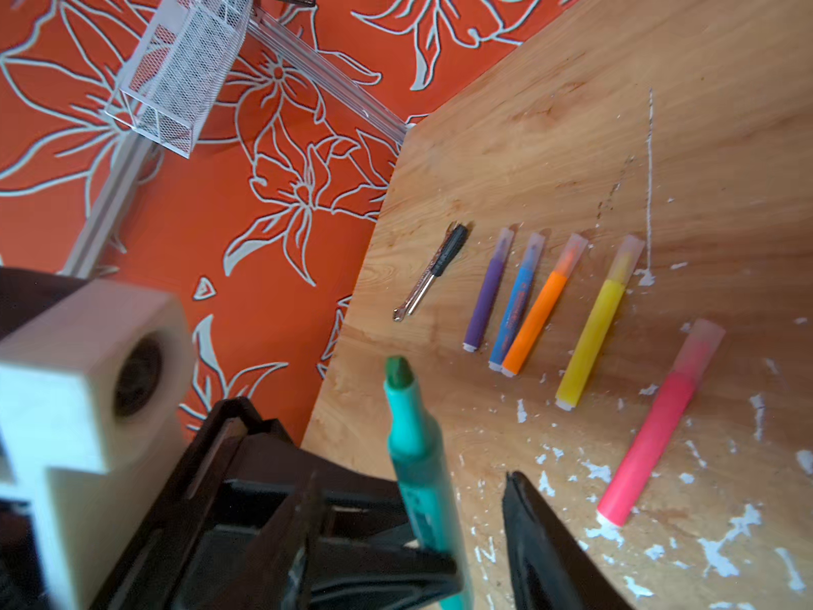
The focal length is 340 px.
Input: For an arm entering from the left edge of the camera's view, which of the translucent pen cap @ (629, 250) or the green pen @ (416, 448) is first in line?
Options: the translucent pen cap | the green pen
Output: the green pen
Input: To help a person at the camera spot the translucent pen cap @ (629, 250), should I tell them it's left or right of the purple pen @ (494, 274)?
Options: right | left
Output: right
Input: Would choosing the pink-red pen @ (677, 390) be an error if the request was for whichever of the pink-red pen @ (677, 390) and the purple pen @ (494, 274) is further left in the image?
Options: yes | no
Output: yes
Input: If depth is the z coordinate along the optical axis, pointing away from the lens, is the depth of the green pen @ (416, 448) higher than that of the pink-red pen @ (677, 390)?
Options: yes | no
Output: no
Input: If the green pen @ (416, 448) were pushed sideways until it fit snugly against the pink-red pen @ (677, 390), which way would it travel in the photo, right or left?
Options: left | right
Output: right
